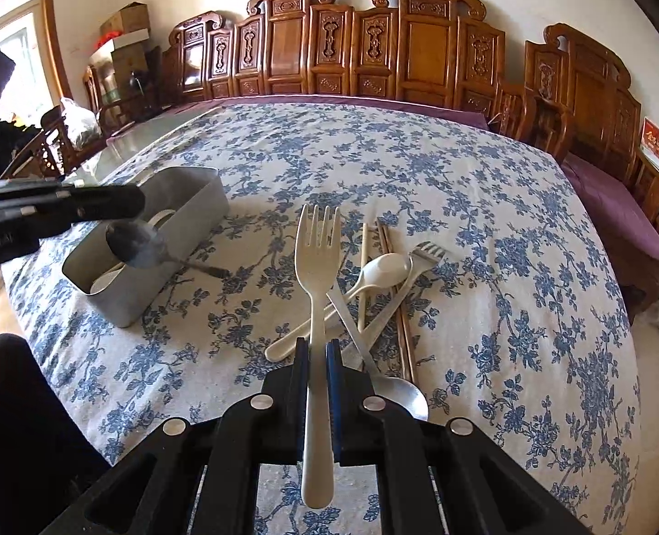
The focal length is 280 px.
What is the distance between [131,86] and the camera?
1271 mm

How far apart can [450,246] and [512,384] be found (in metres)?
0.15

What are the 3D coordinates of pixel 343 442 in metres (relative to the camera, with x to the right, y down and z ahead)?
(0.004, 0.048, 0.067)

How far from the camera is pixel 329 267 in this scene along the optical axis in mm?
156

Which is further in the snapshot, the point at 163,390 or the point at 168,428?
the point at 163,390

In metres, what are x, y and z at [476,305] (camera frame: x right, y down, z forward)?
(0.132, 0.032, 0.227)

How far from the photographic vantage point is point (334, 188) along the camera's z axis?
0.36 metres

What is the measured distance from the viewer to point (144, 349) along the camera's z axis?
0.20 meters

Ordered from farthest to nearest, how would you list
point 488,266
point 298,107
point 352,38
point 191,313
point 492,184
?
point 352,38, point 298,107, point 492,184, point 488,266, point 191,313

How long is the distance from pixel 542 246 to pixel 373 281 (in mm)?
239

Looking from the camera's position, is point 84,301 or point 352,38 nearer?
point 84,301

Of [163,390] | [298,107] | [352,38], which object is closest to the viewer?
[163,390]

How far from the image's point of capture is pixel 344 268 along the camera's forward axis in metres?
0.26

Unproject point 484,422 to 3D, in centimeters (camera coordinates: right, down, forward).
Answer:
(11.3, 10.9, 15.6)

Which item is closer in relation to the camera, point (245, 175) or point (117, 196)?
point (117, 196)

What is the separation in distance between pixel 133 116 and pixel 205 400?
2024 mm

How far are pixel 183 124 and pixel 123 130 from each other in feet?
3.58

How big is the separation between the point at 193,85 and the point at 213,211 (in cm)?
177.3

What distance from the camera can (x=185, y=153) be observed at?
490 millimetres

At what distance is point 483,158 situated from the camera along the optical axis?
43.8 cm

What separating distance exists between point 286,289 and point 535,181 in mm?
473

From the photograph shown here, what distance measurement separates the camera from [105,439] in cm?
14.2

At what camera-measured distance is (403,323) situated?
0.21 m
